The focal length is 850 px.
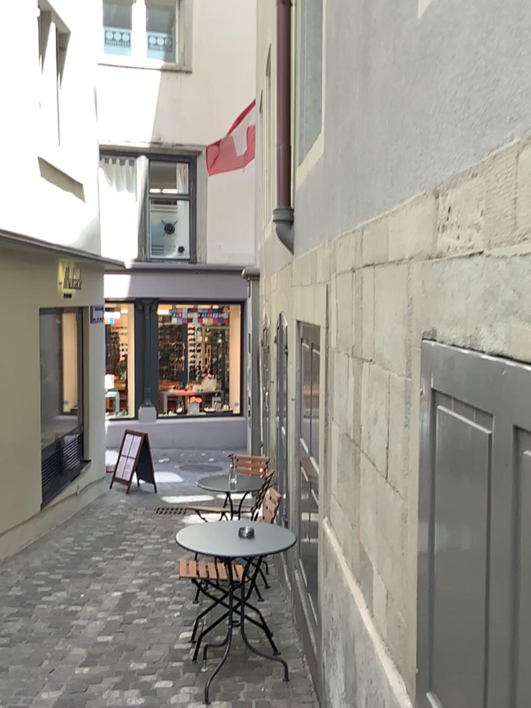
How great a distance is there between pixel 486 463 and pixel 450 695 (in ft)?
1.71

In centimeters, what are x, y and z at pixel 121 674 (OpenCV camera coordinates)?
(-73, 163, 429)

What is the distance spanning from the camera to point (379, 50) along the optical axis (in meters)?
2.43

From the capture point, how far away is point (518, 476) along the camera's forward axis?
49.7 inches

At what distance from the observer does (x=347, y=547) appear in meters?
2.96

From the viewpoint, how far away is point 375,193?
8.16ft

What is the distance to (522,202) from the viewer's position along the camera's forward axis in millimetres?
1254

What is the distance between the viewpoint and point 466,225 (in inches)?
60.9

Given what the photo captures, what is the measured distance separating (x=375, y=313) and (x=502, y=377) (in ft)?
3.78

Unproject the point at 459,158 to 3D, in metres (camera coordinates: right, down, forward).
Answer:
(0.37, -0.37, 1.62)

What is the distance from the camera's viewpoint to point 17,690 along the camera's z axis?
4111 millimetres

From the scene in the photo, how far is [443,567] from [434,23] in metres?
1.15

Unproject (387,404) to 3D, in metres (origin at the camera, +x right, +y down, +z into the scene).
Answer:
(0.33, 0.14, 2.29)

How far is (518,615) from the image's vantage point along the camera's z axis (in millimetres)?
1257

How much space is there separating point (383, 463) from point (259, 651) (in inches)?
100

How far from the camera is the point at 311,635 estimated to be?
430 centimetres
